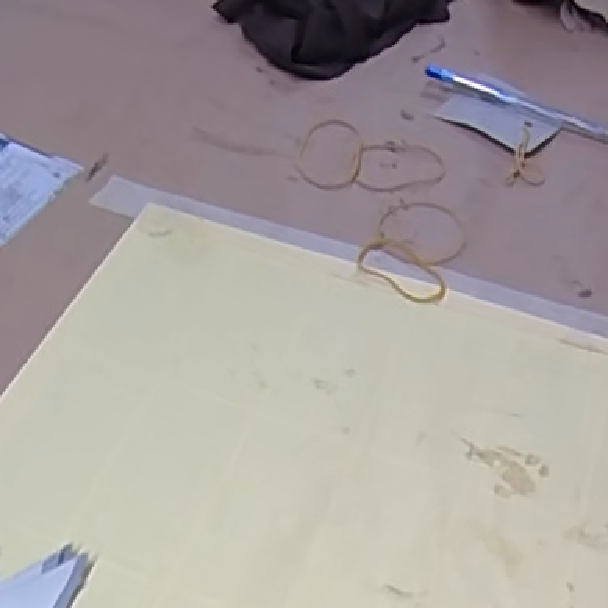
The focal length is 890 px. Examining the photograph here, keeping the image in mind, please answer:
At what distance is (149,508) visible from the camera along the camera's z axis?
371mm

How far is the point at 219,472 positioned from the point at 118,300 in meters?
0.103

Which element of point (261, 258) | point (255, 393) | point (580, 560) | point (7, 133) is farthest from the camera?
point (7, 133)

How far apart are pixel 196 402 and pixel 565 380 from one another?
16.9 cm

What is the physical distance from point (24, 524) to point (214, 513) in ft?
0.248

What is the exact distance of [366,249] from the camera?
1.498ft

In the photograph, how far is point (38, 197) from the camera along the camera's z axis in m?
0.480

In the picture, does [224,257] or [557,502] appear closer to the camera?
[557,502]

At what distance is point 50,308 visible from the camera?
0.434 m

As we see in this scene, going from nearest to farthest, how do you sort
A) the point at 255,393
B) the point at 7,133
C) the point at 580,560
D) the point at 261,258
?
the point at 580,560, the point at 255,393, the point at 261,258, the point at 7,133

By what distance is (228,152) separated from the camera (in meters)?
0.501

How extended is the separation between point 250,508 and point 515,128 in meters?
0.269

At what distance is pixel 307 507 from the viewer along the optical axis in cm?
37.2

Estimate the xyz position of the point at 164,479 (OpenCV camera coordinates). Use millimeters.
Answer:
(-58, 73, 380)

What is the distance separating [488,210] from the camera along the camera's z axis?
18.61 inches

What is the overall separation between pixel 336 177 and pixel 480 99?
4.13 inches

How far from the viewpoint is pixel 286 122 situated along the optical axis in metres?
0.515

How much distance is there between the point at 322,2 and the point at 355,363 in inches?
10.22

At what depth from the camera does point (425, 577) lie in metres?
0.350

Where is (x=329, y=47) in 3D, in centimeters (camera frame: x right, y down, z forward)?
(1.5, -15.9, 54.2)

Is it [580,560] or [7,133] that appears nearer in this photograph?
[580,560]

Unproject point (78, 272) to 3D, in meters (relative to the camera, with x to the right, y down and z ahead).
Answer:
(-0.113, -0.016, 0.452)
